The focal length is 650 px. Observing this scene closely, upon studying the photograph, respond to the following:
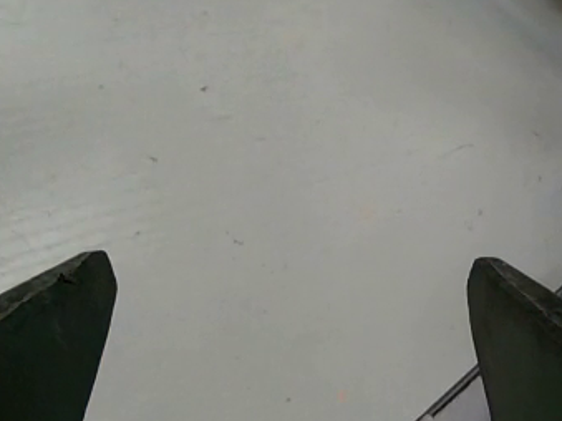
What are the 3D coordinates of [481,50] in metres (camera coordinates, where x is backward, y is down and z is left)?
(-0.427, -0.107, -0.135)

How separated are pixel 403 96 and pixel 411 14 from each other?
48mm

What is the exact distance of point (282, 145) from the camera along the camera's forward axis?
11.83 inches

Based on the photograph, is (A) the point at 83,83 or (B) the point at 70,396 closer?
(B) the point at 70,396

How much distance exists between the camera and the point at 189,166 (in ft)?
0.866

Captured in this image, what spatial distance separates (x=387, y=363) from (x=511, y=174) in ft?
0.608

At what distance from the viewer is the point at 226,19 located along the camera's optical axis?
0.889ft

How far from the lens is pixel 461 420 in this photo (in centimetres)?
44.2

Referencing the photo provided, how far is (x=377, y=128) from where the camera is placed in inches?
13.81

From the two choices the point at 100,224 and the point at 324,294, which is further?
the point at 324,294

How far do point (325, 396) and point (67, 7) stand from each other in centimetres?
22.3

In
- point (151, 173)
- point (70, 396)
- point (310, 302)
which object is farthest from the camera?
point (310, 302)

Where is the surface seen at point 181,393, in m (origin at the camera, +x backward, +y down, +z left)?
(-0.270, 0.075, 0.041)

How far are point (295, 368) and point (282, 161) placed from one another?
101 mm

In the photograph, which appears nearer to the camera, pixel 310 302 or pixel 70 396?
pixel 70 396

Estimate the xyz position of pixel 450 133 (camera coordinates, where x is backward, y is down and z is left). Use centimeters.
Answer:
(-40.7, -4.9, -10.7)

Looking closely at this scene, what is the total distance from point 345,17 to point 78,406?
24.6 cm

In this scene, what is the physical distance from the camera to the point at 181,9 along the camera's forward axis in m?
0.255

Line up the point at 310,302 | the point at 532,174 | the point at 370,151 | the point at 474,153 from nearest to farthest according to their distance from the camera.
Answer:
the point at 310,302 → the point at 370,151 → the point at 474,153 → the point at 532,174

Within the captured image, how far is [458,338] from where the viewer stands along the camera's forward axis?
433 millimetres

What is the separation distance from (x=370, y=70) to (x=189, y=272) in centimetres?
15.1

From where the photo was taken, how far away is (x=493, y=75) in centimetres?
44.2

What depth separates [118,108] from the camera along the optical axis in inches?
9.40
